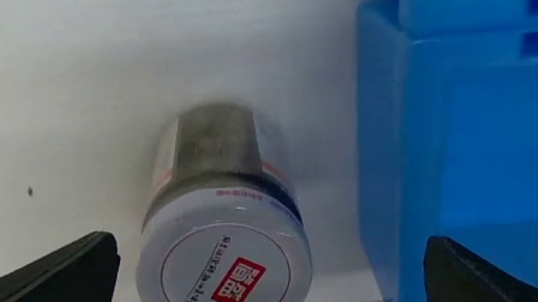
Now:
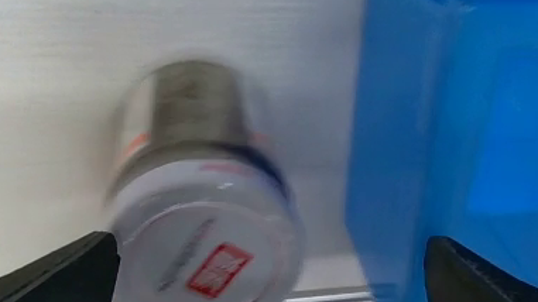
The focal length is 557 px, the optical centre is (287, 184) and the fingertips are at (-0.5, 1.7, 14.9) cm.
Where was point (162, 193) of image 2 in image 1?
[185, 218]
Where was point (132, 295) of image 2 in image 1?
out of view
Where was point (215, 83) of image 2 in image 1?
[230, 122]
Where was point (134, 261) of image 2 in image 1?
[167, 278]
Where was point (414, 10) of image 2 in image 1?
[388, 44]
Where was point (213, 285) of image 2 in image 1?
[234, 297]
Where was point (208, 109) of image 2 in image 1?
[223, 144]
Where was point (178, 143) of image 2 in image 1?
[199, 175]
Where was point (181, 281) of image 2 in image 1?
[207, 294]
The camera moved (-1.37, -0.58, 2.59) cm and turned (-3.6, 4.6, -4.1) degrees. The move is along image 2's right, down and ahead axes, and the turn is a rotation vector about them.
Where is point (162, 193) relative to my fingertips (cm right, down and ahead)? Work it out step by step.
In image 1: (185, 218)
Lens distortion: small
Without the rotation = (185, 218) rotated by (3.6, -4.6, 4.1) degrees = (137, 174)
Parallax in x = 137 - 162 = -25 px
Pixels from centre = 137 - 287 = -150 px
Depth = (focal length × move right - pixels from centre × move ahead) / parallax = (557 × (-1.37) - (-150) × 2.59) / (-25) = (-763.09 - (-388.5)) / (-25) = -374.59 / (-25) = 15.0 cm
Right of the camera = (x - centre x) × depth / focal length = (162 - 287) × 15.0 / 557 = -3.4 cm
Down from the camera = (y - centre y) × depth / focal length = (193 - 184) × 15.0 / 557 = 0.2 cm
From the fingertips = (right, down, depth) - fingertips = (-3.4, 0.2, 15.0) - (-0.5, 1.7, 14.9) = (-2.9, -1.5, 0.1) cm
Between the fingers? maybe
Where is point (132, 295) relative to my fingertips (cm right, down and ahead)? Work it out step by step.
In image 1: out of view, so can't triangulate
Depth by eye ≈ 16.6 cm
Right of the camera = (x - centre x) × depth / focal length = (132 - 287) × 16.6 / 557 = -4.6 cm
Down from the camera = (y - centre y) × depth / focal length = (295 - 184) × 16.6 / 557 = 3.3 cm
From the fingertips = (right, down, depth) - fingertips = (-4.6, 3.3, 16.6) - (-0.5, 1.7, 14.9) = (-4.1, 1.6, 1.7) cm
Between the fingers? no
